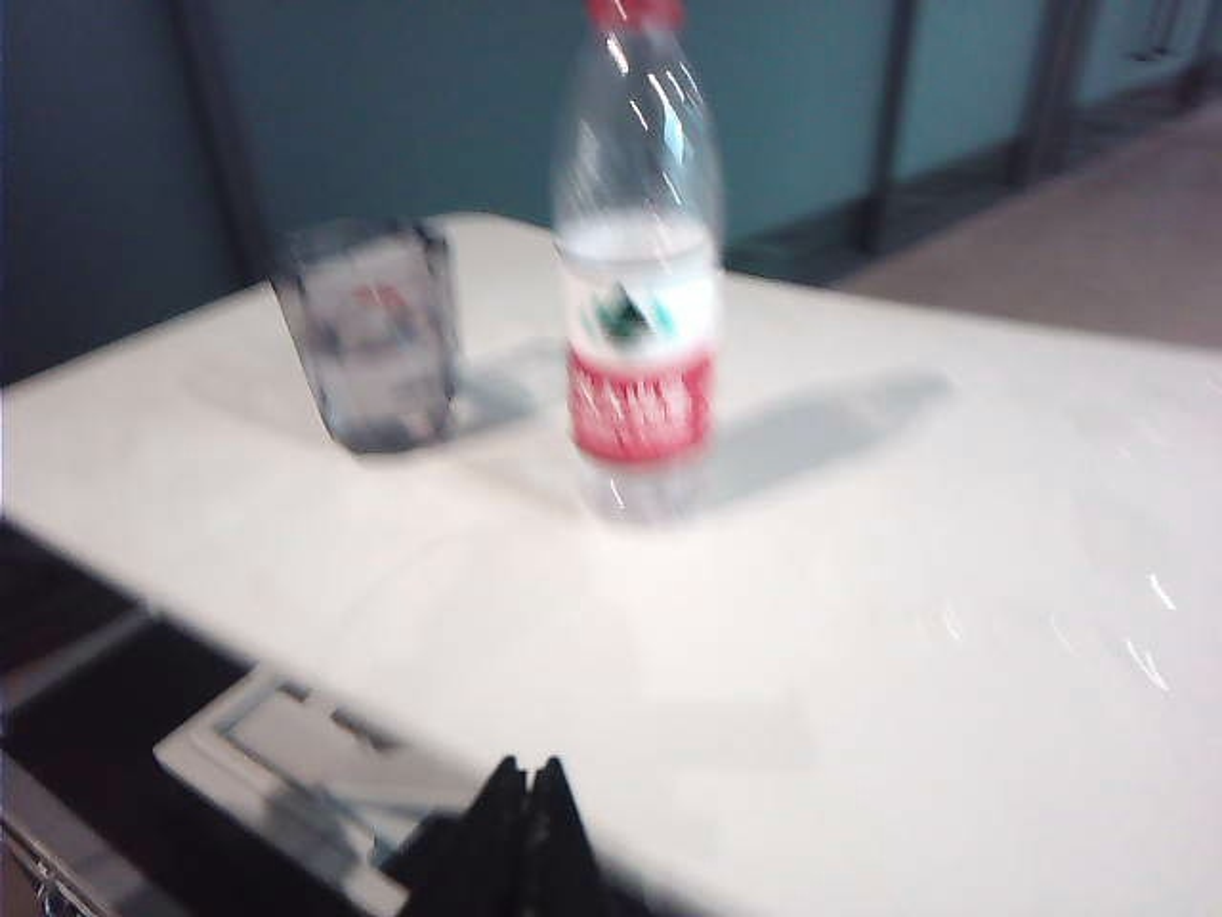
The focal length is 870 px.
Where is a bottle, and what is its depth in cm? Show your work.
Location: (634, 170)
Edges: (562, 260), (718, 260)
Span in the image = 718 − 562 = 156 px
Real span ≈ 6.2 cm
Distance from the camera = focal length × real span ÷ span in the image = 870 × 6.2 ÷ 156 = 34.6 cm
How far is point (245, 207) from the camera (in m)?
1.439
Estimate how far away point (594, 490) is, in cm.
40.0
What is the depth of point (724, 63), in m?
2.350
